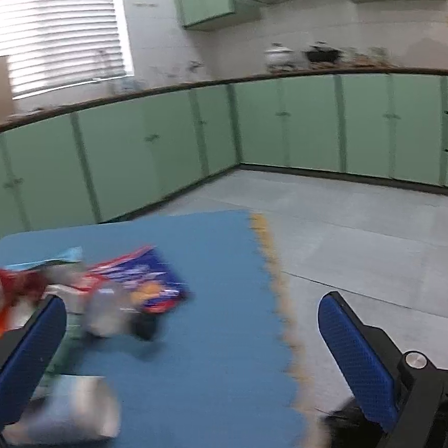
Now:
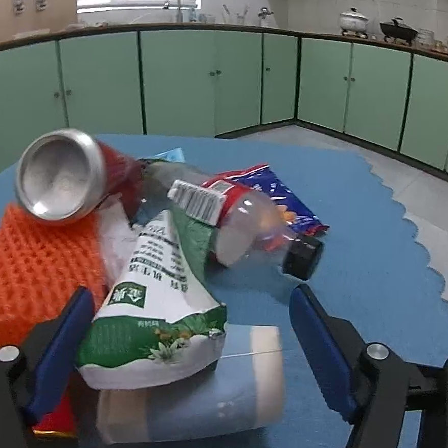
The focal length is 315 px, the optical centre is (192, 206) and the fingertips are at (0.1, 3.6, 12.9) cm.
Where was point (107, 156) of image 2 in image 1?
[1, 277]
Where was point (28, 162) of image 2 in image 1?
out of view
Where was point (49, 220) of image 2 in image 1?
out of view
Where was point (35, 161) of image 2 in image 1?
out of view
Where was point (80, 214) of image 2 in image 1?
out of view
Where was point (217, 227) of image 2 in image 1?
[84, 313]
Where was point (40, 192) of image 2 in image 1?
out of view
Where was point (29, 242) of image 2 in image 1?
out of view
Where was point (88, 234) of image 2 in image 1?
[2, 326]
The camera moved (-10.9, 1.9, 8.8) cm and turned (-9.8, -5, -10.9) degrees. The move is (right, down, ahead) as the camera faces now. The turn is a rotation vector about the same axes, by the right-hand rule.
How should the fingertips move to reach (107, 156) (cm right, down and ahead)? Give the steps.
Match in image 1: (1, 277)
Lens distortion: too large to triangulate
Depth by eye ~ 16.8 cm
Right of the camera ~ -4.7 cm
Down from the camera ~ -2.7 cm
Offset = (right, down, depth) - fingertips = (-4.7, -2.7, 16.8) - (0.1, 3.6, 12.9) = (-4.8, -6.3, 3.9) cm
Is that point where the fingertips would close? no
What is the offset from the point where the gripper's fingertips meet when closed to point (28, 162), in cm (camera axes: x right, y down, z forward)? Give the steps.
Match in image 1: out of view, so can't triangulate
Depth by eye ~ 15.7 cm
Right of the camera ~ -9.1 cm
Down from the camera ~ -2.4 cm
Offset = (right, down, depth) - fingertips = (-9.1, -2.4, 15.7) - (0.1, 3.6, 12.9) = (-9.2, -6.0, 2.8) cm
Is that point where the fingertips would close? no
